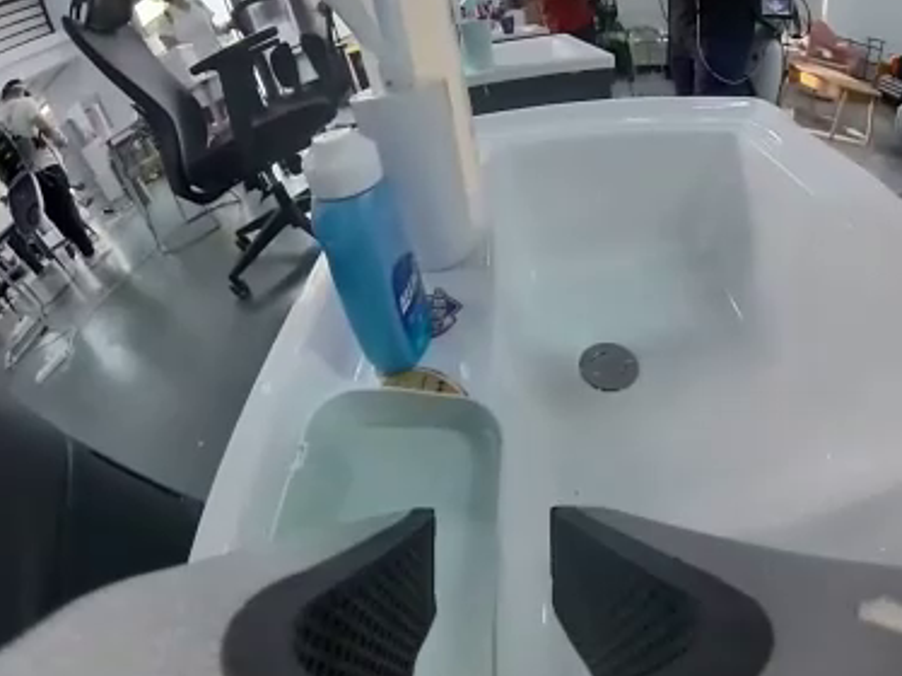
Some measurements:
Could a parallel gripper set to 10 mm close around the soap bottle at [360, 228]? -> no
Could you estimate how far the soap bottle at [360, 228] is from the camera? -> 126 mm
